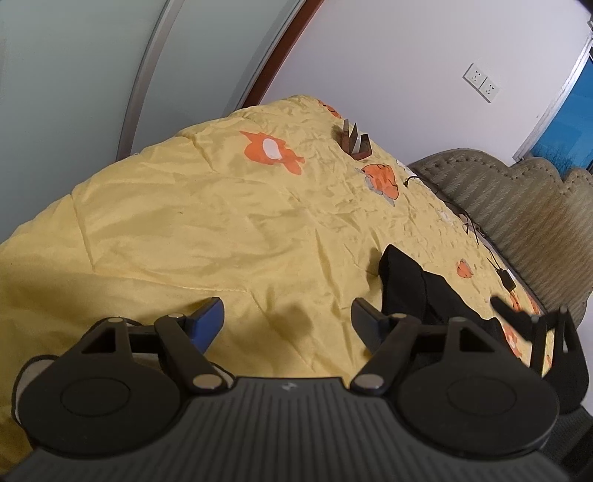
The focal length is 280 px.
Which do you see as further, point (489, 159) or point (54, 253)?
point (489, 159)

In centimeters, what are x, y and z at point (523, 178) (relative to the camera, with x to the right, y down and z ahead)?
(114.0, -26.1, 96.2)

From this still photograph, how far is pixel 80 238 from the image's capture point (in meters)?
0.12

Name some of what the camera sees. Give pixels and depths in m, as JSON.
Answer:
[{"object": "bare yellow quilt", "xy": [167, 230], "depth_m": 0.168}]

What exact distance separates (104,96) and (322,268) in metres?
0.47

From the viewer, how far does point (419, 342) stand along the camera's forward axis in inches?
3.44

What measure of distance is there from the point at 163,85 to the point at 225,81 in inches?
15.09

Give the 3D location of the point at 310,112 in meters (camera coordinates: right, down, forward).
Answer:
(0.049, -0.283, 0.613)

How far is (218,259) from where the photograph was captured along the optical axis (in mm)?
177

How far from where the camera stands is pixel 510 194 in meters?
1.02

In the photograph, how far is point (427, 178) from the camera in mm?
1128

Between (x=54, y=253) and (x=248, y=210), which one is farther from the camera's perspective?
(x=248, y=210)

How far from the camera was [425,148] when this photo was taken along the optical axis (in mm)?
1098

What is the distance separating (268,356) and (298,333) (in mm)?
30

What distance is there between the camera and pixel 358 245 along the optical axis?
11.51 inches

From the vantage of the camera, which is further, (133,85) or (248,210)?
(133,85)

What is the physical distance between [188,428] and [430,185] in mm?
1310

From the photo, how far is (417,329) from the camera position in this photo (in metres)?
0.09
